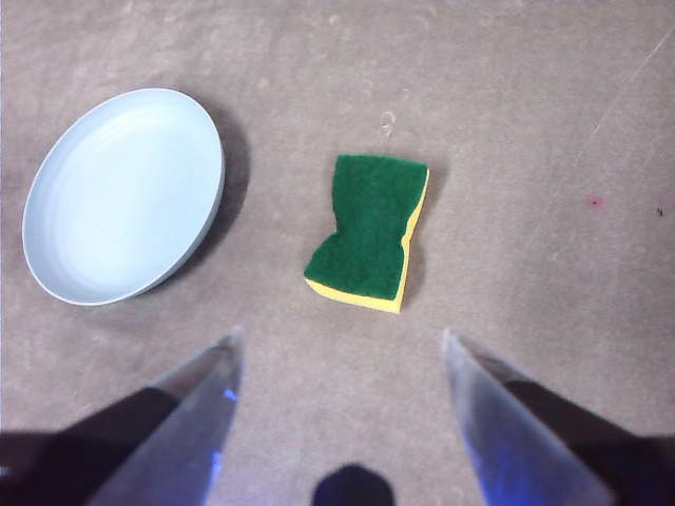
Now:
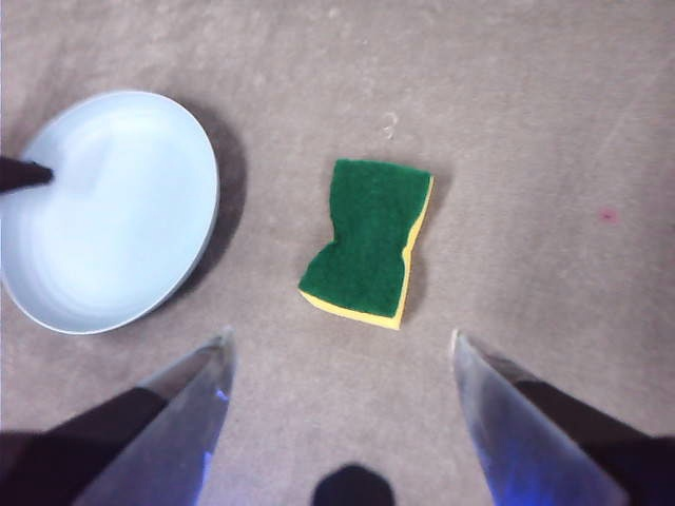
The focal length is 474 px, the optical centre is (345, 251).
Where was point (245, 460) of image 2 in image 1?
[255, 440]
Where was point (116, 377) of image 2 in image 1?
[130, 367]
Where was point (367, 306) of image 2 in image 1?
[369, 289]
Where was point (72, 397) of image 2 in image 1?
[87, 388]
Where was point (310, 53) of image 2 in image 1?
[311, 57]
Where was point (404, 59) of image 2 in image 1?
[401, 61]
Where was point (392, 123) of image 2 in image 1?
[391, 122]
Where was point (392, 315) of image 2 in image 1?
[393, 298]
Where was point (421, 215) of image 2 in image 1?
[419, 205]
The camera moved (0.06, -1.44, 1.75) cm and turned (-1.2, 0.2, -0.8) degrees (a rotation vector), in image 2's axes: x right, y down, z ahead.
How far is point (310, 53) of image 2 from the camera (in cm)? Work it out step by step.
Match in image 1: (311, 57)
Lens distortion: small
With the camera's turn undone = (311, 57) rotated by (1.2, -0.2, 0.8) degrees = (312, 45)
Shift in y = 45 − 53 = -8 px, too small to triangulate
Depth ≈ 40.2 cm
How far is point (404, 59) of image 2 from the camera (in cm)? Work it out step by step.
Match in image 1: (401, 61)
Lens distortion: small
With the camera's turn undone = (401, 61) rotated by (1.2, -0.2, 0.8) degrees = (403, 50)
Shift in y = 50 − 59 = -9 px, too small to triangulate
Depth ≈ 37.3 cm
